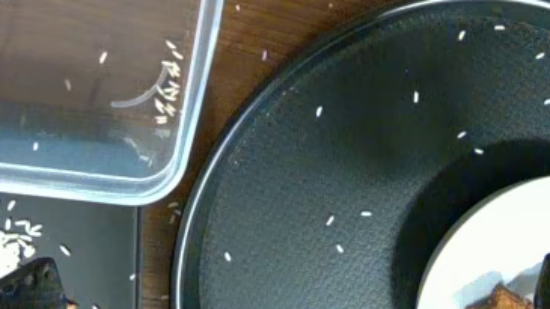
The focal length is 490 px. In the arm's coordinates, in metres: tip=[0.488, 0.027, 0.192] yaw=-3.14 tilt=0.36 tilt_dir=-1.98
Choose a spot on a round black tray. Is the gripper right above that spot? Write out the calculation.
Round black tray: pixel (344, 146)
Spot straight below the gripper: (251, 127)
Offset right in the picture ≈ 0.057 m
Offset up in the picture ≈ -0.013 m
Picture right, in the arm's axes = (cos(yaw), sin(yaw)) = (cos(-3.14), sin(-3.14)) = (-1.000, -0.002)
Picture up, in the arm's axes = (-sin(yaw), cos(yaw)) = (0.002, -1.000)
Move = offset right * picture right + offset up * picture up = 0.057 * (-1.000, -0.002) + (-0.013) * (0.002, -1.000) = (-0.057, 0.013) m
Target = tip + move = (0.488, 0.027) + (-0.057, 0.013) = (0.431, 0.040) m
Distance to move = sqrt((-0.057)^2 + 0.013^2) = 0.058 m
Lined up (within 0.02 m)? 0.058 >= 0.02, so no
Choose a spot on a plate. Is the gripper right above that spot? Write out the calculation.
Plate: pixel (538, 219)
Spot straight below the gripper: (251, 127)
Offset right in the picture ≈ 0.190 m
Offset up in the picture ≈ -0.064 m
Picture right, in the arm's axes = (cos(yaw), sin(yaw)) = (cos(-3.14), sin(-3.14)) = (-1.000, -0.002)
Picture up, in the arm's axes = (-sin(yaw), cos(yaw)) = (0.002, -1.000)
Move = offset right * picture right + offset up * picture up = 0.190 * (-1.000, -0.002) + (-0.064) * (0.002, -1.000) = (-0.190, 0.064) m
Target = tip + move = (0.488, 0.027) + (-0.190, 0.064) = (0.298, 0.091) m
Distance to move = sqrt((-0.190)^2 + 0.064^2) = 0.200 m
Lined up (within 0.02 m)? 0.200 >= 0.02, so no
